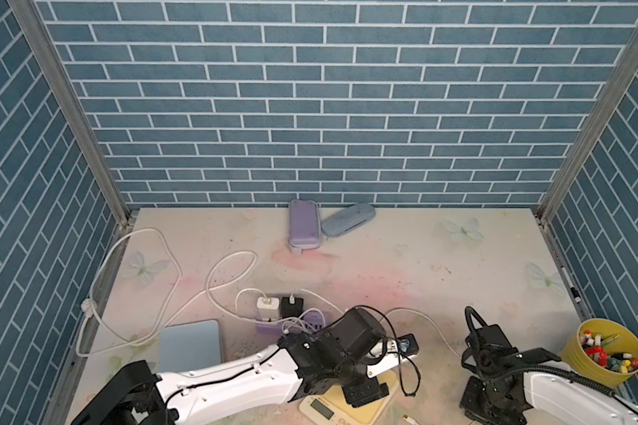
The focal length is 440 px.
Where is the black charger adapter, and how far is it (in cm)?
(289, 309), 95.0 cm
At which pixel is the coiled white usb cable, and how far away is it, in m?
(265, 297), 0.925 m
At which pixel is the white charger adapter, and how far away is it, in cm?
(269, 307), 93.9 cm
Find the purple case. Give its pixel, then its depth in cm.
(304, 225), 117.6 cm
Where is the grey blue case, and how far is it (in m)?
(354, 216), 1.198 m
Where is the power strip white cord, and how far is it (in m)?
(168, 314), 1.017 m
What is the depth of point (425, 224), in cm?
121.7
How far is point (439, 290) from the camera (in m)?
1.092
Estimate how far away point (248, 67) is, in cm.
95.0
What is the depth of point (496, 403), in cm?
73.1
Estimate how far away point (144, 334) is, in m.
0.984
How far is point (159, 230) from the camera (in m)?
1.183
